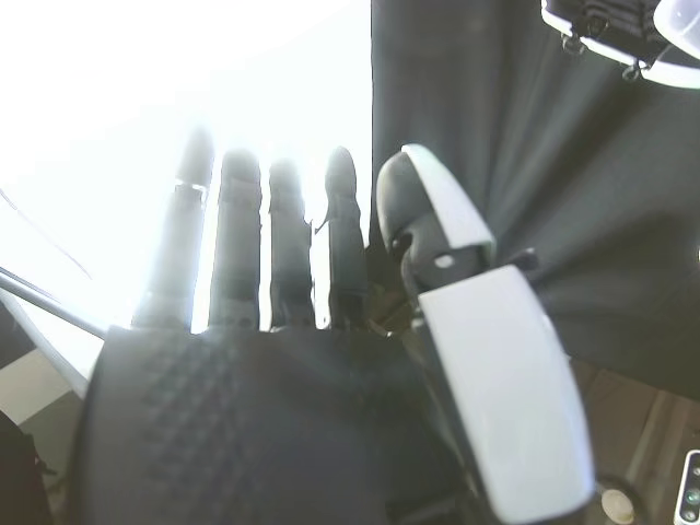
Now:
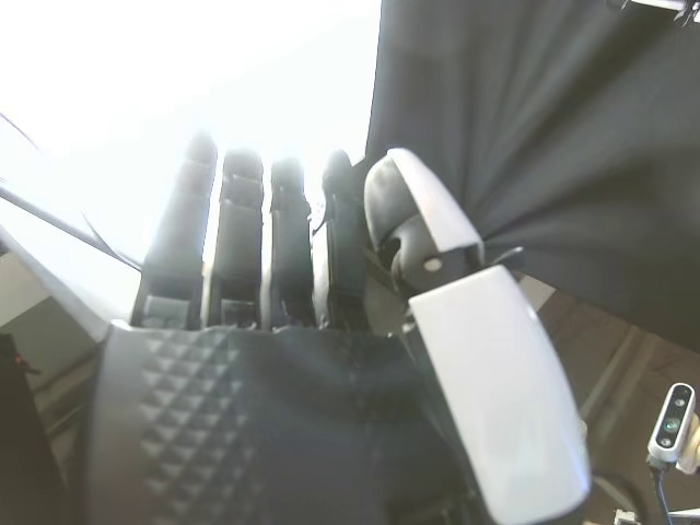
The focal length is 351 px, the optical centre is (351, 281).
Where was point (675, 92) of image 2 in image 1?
[649, 169]
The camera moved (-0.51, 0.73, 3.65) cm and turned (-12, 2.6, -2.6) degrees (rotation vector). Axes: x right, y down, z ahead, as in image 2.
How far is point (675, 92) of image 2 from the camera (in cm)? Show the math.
In image 1: (649, 169)
Lens distortion: too large to triangulate
Estimated depth ~ 45.9 cm
